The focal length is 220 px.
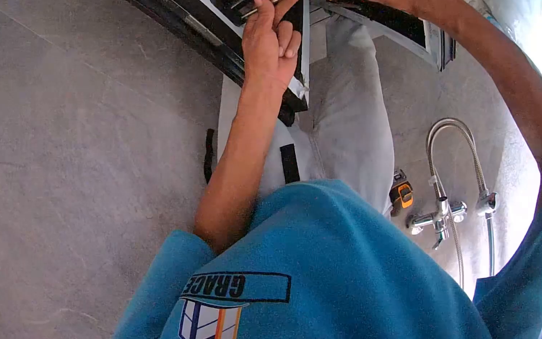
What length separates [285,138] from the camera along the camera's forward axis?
0.399 m

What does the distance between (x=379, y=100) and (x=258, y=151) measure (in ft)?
0.977

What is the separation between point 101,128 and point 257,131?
236mm

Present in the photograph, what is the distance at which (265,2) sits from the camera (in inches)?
8.30

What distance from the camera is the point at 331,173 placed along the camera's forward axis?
374mm

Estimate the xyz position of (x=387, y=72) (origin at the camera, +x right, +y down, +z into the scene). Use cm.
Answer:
(45.1, -35.7, 69.8)

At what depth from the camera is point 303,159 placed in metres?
0.386

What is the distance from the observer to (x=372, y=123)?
1.261ft

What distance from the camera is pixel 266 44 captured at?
0.738 feet

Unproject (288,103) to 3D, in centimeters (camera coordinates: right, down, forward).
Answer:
(3.3, -11.9, 39.3)

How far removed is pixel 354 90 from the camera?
405 mm

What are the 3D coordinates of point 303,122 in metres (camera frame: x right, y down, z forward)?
(0.071, -0.101, 0.472)

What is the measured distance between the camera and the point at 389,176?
36.8 centimetres

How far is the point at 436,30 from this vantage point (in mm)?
237
